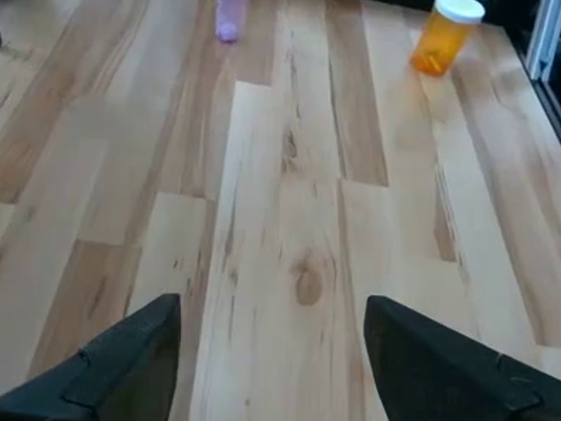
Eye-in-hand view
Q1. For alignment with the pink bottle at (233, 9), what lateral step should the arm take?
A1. I'd say 0.018 m left.

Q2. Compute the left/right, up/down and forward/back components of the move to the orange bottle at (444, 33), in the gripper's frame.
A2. You'd move 0.186 m right, 0.093 m up and 0.387 m forward.

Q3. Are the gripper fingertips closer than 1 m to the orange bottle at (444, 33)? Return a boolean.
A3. True

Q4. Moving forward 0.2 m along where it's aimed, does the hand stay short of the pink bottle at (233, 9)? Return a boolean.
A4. True

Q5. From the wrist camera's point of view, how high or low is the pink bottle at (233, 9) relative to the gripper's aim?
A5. Shift 0.113 m up to line up.

